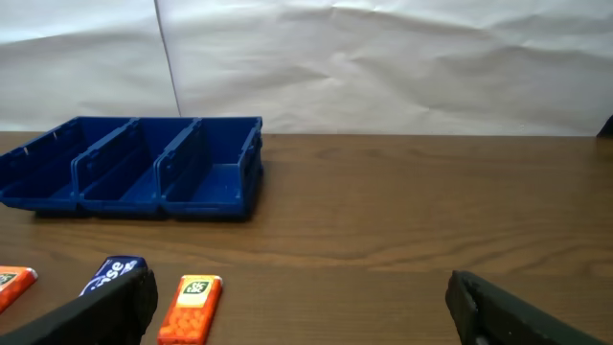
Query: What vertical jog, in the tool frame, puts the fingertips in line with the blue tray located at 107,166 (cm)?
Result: The up/down offset of the blue tray located at 107,166 from the tool axis, in the gripper's frame, is 11 cm down.
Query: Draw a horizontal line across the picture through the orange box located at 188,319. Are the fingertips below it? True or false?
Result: False.
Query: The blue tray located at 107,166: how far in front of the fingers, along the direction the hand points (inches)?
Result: About 11 in along the axis.
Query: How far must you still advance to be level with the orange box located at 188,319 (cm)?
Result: That'd be 9 cm.
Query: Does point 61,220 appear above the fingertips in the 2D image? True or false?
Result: True.
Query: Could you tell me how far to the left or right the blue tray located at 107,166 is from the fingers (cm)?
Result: Probably 26 cm left.
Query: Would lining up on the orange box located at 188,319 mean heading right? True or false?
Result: false
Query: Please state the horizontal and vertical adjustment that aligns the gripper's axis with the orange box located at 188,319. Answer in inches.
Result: Move the gripper 4 in left and 6 in down.
